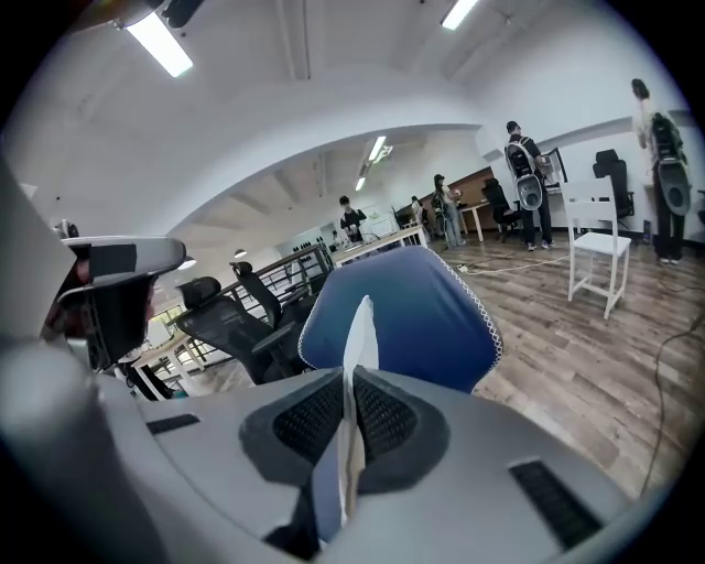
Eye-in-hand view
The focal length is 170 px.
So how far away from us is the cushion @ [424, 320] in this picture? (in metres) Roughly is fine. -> It's 0.3m away.
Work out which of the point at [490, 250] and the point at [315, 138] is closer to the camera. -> The point at [315, 138] is in front.
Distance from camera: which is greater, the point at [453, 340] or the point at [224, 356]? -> The point at [224, 356] is the farther one.
